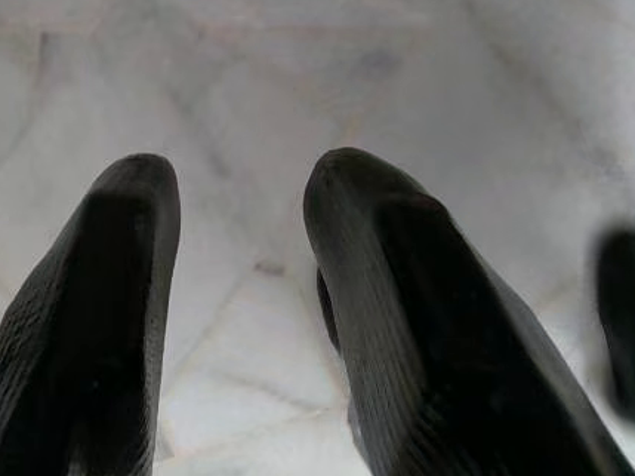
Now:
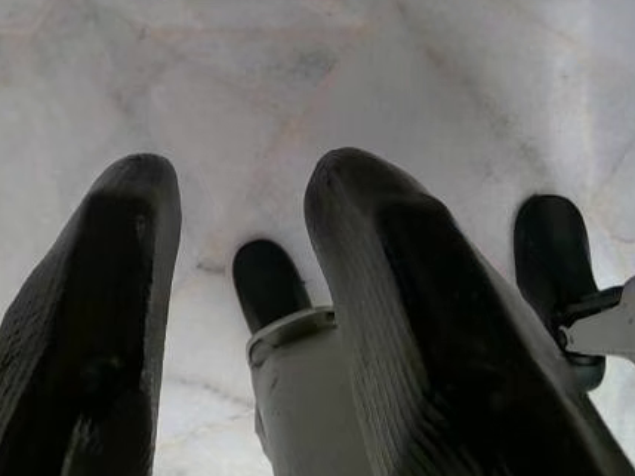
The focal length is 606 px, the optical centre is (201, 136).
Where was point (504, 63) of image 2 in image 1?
[578, 63]
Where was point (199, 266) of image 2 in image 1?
[257, 266]
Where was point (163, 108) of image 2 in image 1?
[222, 108]
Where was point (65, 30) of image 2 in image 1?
[125, 29]
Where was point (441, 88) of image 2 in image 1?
[511, 89]
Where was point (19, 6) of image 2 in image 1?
[79, 5]
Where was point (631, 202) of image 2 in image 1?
out of view
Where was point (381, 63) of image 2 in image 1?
[447, 62]
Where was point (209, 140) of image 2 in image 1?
[269, 140]
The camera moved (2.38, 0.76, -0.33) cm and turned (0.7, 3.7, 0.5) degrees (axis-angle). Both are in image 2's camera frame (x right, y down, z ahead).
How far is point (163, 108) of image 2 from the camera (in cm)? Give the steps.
Same point in image 1: (222, 108)
Lens distortion: small
Corrected for the turn = (222, 108) rotated by (-0.7, -3.7, -0.5) degrees = (183, 115)
Disparity in x = 183 - 163 = 20 px
Pixels from centre = 183 - 201 = -18 px
Depth = (focal length * move right - pixels from centre * move ahead) / disparity = (606 * 2.38 - (-18) * (-0.33)) / 20 = (1442.28 - 5.94) / 20 = 1436.34 / 20 = 71.8 cm
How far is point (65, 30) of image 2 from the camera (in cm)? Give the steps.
Same point in image 1: (125, 29)
Lens distortion: small
Corrected for the turn = (125, 29) rotated by (-0.7, -3.7, -0.5) degrees = (84, 36)
Disparity in x = 84 - 65 = 19 px
Pixels from centre = 84 - 201 = -117 px
Depth = (focal length * move right - pixels from centre * move ahead) / disparity = (606 * 2.38 - (-117) * (-0.33)) / 19 = (1442.28 - 38.61) / 19 = 1403.67 / 19 = 73.9 cm
